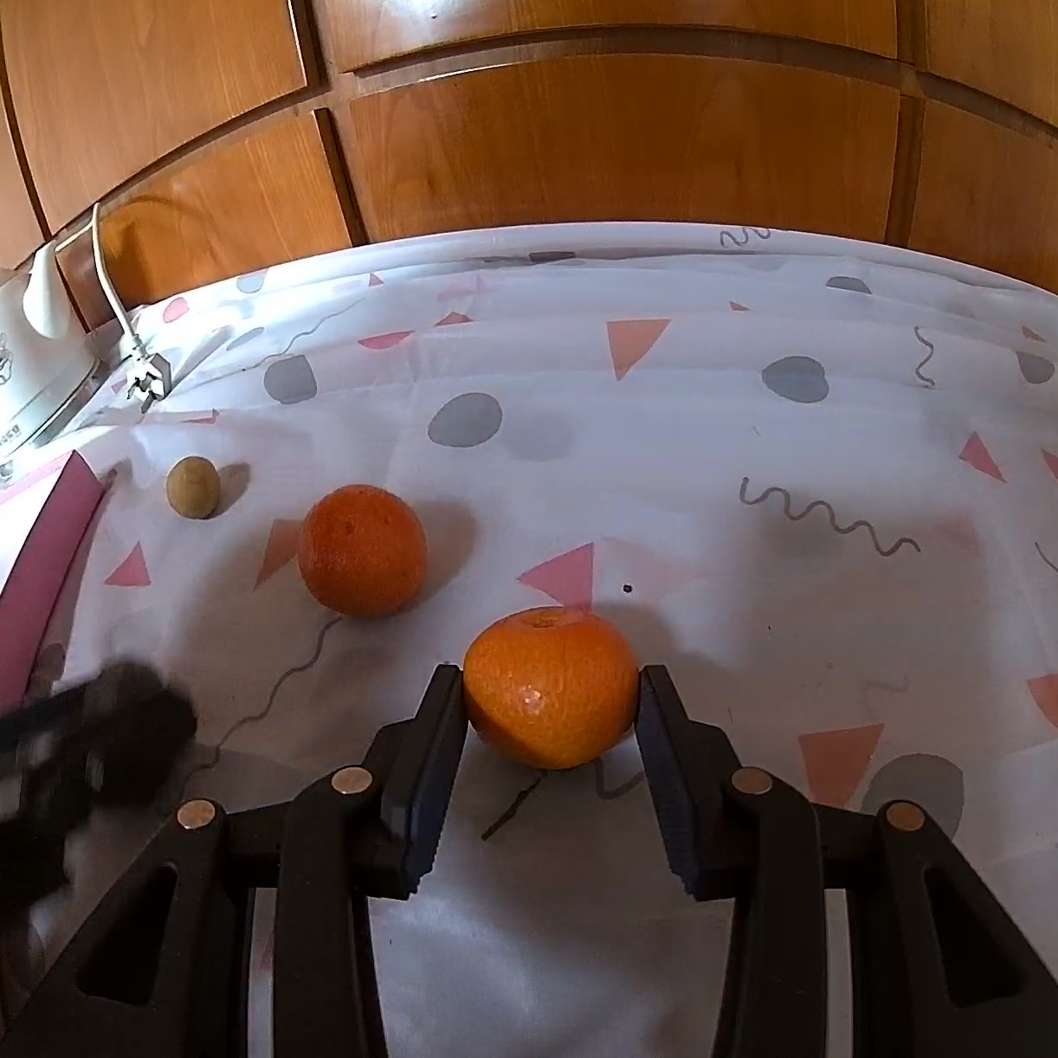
What's the minimum gripper opening that fits around the orange at pixel (x=549, y=676)?
0.037 m
Which is at a greater distance from the camera, the orange at pixel (x=549, y=676) or the small tan round fruit at pixel (x=193, y=481)?
the small tan round fruit
